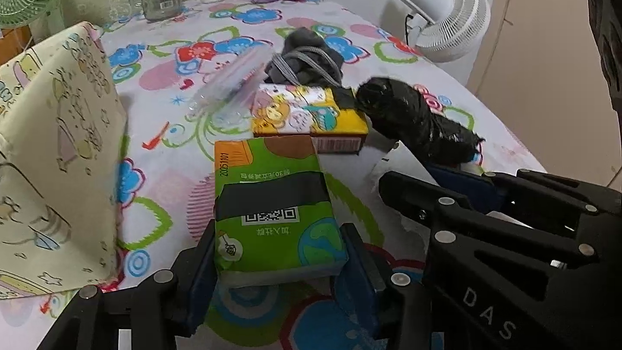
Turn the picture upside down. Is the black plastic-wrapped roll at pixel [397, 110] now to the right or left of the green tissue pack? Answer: Left
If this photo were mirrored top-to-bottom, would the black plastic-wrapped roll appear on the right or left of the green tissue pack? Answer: Right
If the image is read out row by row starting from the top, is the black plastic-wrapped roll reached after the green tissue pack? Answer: No
